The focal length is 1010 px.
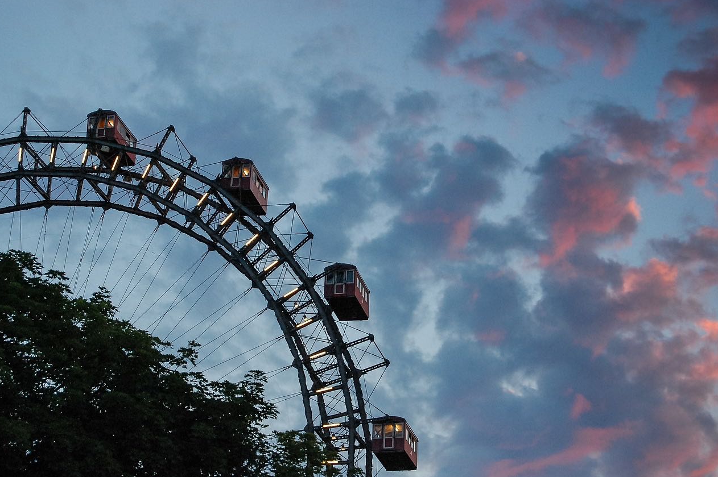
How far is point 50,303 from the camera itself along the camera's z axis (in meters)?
50.9

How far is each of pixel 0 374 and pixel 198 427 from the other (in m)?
10.2

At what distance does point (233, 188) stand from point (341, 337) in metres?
12.5

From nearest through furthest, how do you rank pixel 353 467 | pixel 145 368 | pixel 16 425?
pixel 16 425 → pixel 145 368 → pixel 353 467

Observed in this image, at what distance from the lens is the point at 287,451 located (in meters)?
53.4

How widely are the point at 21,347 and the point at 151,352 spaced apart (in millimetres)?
7015

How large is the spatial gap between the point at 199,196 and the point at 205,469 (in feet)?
76.1

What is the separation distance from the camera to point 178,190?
68316 mm

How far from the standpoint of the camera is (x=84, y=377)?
162 feet

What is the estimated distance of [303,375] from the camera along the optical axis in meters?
68.4

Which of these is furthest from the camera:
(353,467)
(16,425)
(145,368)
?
(353,467)

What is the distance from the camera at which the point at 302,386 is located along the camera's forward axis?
68.5 m

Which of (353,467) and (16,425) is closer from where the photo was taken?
(16,425)

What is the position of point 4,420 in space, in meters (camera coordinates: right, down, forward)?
(-15.38, 7.93, 43.87)

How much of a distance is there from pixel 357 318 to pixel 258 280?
326 inches

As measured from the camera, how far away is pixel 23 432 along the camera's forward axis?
43.1 metres

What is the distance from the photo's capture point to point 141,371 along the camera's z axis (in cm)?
5174

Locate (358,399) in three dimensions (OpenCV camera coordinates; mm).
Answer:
(-22, 10956, 68738)

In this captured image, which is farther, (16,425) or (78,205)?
(78,205)

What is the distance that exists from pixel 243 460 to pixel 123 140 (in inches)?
1083

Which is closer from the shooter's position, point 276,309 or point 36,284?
point 36,284

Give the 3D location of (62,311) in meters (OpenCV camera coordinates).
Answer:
(-14.90, 3.66, 50.75)

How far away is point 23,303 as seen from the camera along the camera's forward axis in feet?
162
